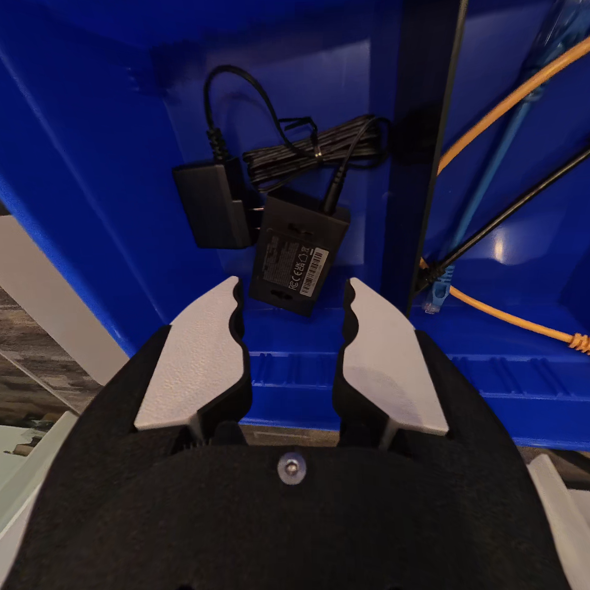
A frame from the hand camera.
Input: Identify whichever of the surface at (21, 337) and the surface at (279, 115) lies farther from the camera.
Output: the surface at (21, 337)
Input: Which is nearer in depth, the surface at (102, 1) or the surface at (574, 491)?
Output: the surface at (102, 1)
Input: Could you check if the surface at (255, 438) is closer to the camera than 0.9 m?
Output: no
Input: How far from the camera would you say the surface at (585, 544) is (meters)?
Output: about 1.40 m
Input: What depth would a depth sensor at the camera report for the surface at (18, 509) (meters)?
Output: about 2.09 m
